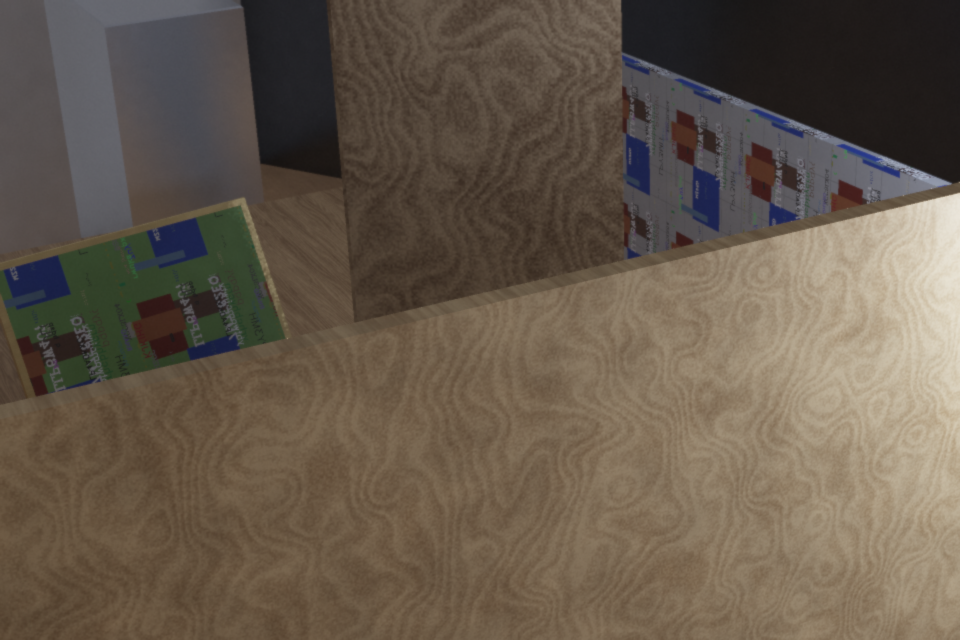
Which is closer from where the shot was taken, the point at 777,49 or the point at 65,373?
the point at 65,373

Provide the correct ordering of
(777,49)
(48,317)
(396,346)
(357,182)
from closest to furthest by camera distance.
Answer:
(396,346)
(357,182)
(48,317)
(777,49)

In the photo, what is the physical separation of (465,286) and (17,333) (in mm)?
658

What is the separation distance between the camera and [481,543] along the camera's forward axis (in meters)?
1.16

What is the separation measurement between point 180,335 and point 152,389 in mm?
976

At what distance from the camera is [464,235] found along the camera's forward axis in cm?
144.8

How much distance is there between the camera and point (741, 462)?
124.5 centimetres

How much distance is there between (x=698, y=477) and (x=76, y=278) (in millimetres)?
955

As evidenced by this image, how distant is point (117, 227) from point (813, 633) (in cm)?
262.9

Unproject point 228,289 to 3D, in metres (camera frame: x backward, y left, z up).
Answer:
(-2.007, 0.317, 0.038)

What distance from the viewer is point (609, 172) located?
141.5 centimetres

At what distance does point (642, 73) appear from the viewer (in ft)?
7.59

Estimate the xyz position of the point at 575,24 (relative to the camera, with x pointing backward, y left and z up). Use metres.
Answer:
(-1.363, -0.082, 0.253)

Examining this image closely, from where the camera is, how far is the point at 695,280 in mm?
1162

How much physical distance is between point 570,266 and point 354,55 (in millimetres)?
272

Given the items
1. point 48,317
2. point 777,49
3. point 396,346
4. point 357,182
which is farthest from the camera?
point 777,49

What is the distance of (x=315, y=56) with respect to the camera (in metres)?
4.88

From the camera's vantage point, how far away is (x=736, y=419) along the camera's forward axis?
122.7 centimetres

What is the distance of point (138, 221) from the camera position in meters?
3.52

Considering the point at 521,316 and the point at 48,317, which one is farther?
the point at 48,317

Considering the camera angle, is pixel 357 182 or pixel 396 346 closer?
pixel 396 346

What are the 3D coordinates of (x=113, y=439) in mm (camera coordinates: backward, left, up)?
(-1002, 230, -75)

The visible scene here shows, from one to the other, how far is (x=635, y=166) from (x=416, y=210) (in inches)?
39.44
